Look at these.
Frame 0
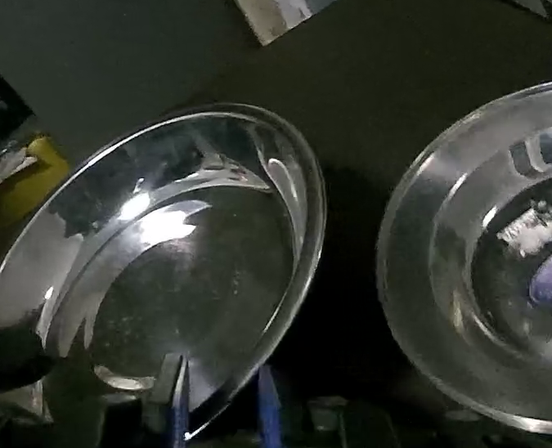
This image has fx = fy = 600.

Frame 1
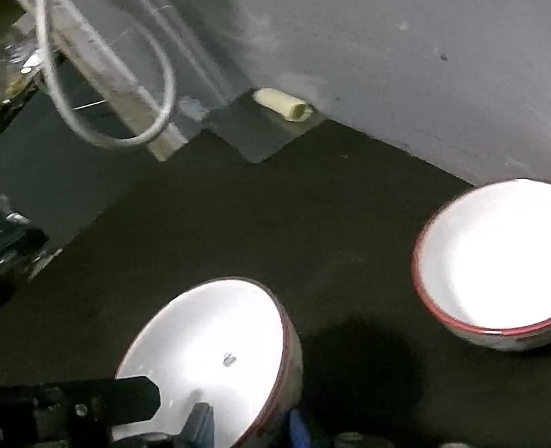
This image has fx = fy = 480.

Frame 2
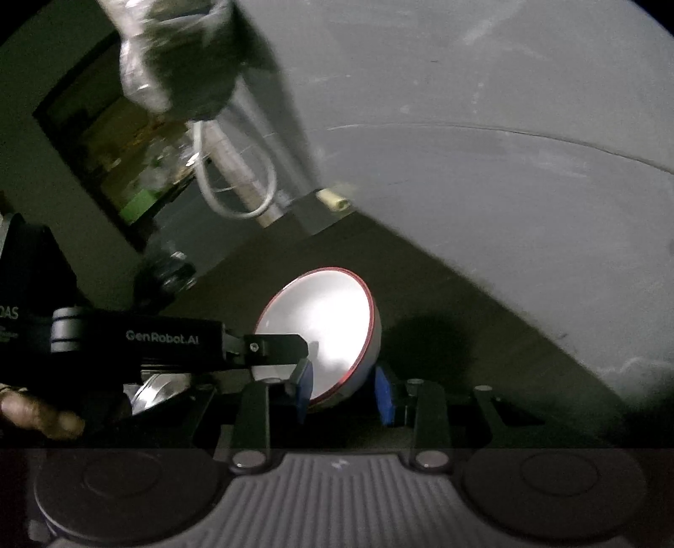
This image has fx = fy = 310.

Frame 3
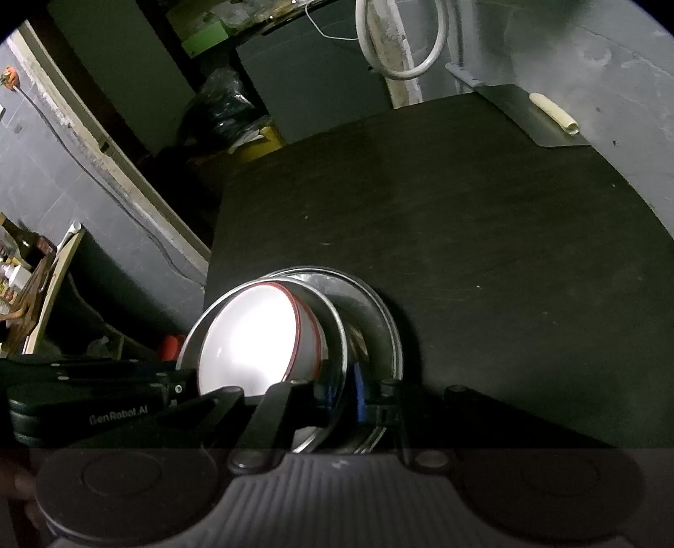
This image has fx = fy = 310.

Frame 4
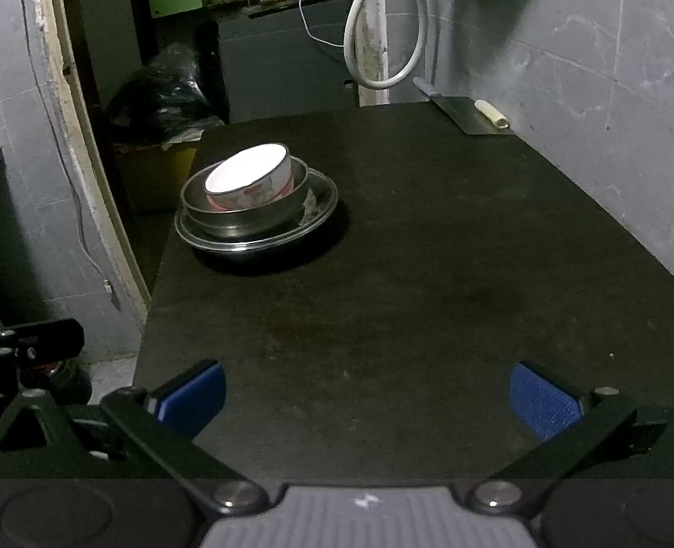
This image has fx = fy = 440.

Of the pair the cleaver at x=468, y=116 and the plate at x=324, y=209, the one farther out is the cleaver.
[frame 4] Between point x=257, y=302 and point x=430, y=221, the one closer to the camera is point x=257, y=302.
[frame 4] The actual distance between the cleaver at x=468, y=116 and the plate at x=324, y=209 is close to 395 millimeters.
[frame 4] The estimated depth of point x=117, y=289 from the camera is 1189 millimeters.
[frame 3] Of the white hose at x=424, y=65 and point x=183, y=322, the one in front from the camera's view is the white hose at x=424, y=65.
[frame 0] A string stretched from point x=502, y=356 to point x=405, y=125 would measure 139 millimeters.
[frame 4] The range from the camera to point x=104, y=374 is 1296 millimeters.
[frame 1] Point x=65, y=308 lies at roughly 450 millimeters from the camera.
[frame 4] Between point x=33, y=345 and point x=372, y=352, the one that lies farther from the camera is point x=372, y=352.
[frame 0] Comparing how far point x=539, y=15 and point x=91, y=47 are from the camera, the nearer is point x=539, y=15.
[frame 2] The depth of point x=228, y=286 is 507 millimeters.
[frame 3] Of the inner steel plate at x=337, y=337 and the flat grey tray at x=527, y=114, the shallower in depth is the inner steel plate.
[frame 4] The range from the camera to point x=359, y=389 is 294 millimeters.
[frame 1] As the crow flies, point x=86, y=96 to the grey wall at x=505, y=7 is 1087 millimeters.
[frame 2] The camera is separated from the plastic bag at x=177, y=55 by 258 millimeters.
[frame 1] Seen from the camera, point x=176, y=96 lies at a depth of 712 millimeters.
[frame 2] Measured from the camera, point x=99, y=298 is 1445 millimeters away.
